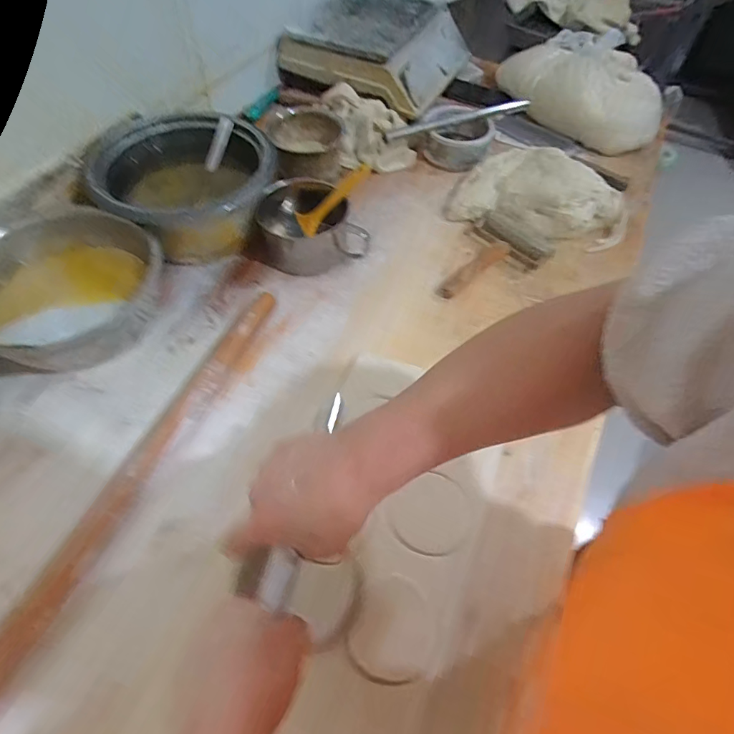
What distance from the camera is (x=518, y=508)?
1.753ft

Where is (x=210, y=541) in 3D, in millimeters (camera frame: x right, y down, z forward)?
(-166, 185, 502)

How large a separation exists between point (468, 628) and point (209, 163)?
2.347ft

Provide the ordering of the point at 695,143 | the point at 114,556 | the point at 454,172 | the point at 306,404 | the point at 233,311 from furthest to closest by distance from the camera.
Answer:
the point at 695,143 > the point at 454,172 > the point at 233,311 > the point at 306,404 > the point at 114,556

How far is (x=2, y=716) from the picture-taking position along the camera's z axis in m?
0.41

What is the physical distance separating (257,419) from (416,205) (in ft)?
1.51

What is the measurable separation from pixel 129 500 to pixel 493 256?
0.60 m

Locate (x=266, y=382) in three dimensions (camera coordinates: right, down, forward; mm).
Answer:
(-131, 19, 606)

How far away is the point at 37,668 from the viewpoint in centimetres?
42.5

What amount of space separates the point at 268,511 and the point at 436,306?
45.5 centimetres

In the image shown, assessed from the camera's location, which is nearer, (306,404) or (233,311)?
(306,404)

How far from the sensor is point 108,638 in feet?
1.47

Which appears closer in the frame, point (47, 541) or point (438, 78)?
point (47, 541)

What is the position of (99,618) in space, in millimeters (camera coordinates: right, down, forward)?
(-252, 237, 452)

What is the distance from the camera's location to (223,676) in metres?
0.27

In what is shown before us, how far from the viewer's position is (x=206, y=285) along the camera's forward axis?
69.3cm

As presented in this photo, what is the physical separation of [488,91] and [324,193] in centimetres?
51.1

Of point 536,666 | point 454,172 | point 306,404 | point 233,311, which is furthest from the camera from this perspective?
point 454,172

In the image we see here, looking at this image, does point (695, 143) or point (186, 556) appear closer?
point (186, 556)

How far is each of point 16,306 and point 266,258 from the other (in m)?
0.32

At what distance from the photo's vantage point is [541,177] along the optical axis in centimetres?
73.3

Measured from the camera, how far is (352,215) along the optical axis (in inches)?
29.07

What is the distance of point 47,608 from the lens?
1.447ft
